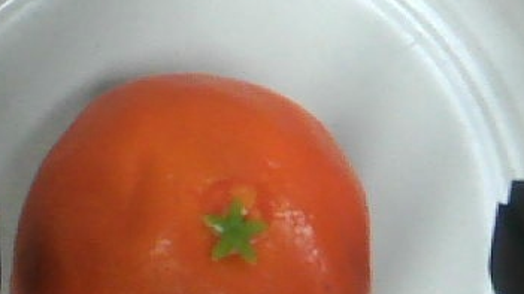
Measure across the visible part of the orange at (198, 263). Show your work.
Actual size ≈ 6.3 cm
Edges: (15, 263), (367, 263)
Size in pixels = 367 - 15 = 352 px
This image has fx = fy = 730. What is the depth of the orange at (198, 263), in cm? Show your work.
Distance from the camera = focal length × actual size / size in pixels = 730 × 6.3 / 352 = 13.1 cm
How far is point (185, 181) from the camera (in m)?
0.12
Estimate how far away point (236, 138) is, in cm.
12.9
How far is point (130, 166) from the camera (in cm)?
12.4
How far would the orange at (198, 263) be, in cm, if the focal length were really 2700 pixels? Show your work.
Distance from the camera = focal length × actual size / size in pixels = 2700 × 6.3 / 352 = 48.3 cm
